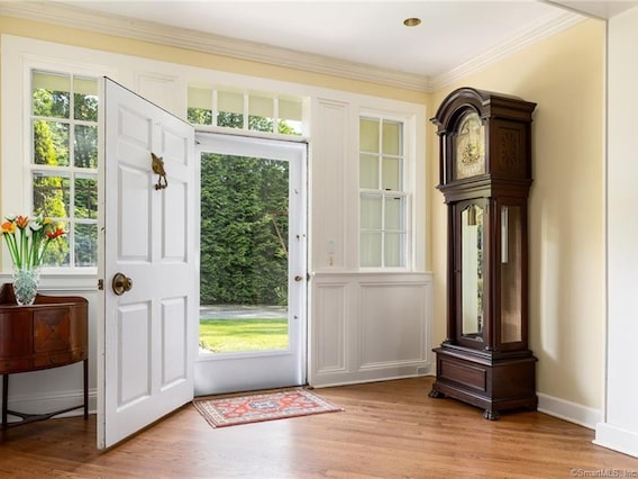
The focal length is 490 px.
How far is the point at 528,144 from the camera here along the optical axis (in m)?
3.82

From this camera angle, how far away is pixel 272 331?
432cm

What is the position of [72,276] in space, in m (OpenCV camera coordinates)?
(-1.75, 0.26, 3.45)

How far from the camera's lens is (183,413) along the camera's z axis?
11.7 ft

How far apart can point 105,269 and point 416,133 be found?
3184mm

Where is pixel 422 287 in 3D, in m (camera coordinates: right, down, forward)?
(1.01, 0.46, 4.83)

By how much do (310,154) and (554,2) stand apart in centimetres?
212

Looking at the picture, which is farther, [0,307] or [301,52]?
[301,52]

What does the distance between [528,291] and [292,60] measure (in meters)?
2.70

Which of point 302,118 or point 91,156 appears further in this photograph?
point 302,118

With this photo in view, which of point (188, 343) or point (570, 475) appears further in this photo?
point (188, 343)

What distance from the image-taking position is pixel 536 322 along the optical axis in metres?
3.78

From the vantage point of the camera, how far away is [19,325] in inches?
114

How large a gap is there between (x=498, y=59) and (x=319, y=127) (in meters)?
1.60

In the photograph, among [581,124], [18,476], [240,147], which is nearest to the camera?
[18,476]

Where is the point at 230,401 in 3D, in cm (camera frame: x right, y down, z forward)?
(-69, 126, 382)

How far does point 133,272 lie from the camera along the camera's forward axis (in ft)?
10.2

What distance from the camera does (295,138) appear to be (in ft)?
14.1

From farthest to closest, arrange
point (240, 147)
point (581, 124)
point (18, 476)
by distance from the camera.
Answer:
point (240, 147) > point (581, 124) > point (18, 476)

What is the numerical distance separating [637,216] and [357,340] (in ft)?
7.90

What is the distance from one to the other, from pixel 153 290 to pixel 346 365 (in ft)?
6.34

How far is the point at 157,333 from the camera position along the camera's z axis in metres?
3.40

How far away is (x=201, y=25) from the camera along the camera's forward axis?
3736 millimetres
